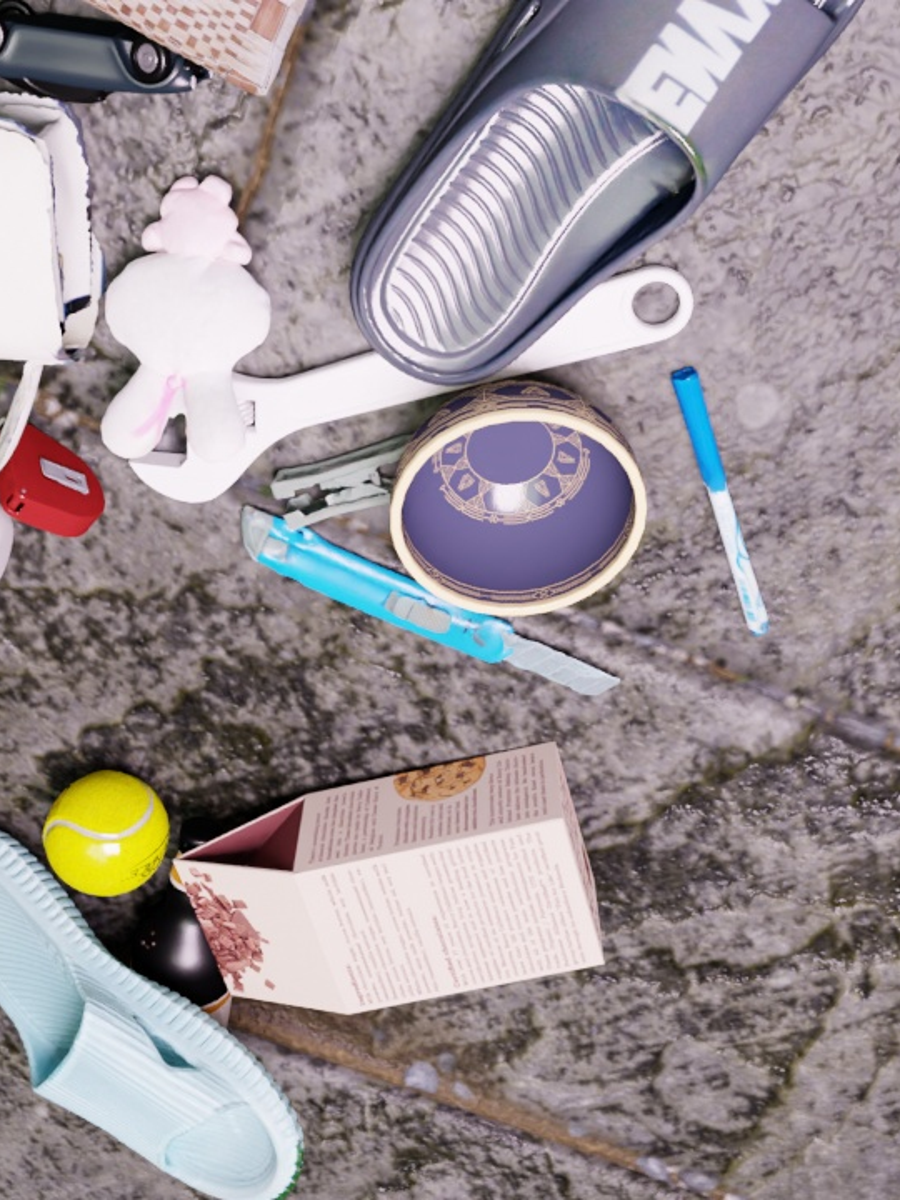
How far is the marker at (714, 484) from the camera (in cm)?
71.9
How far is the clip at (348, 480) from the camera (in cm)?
72.7
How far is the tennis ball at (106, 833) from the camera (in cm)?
81.8
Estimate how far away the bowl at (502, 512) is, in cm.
69.2
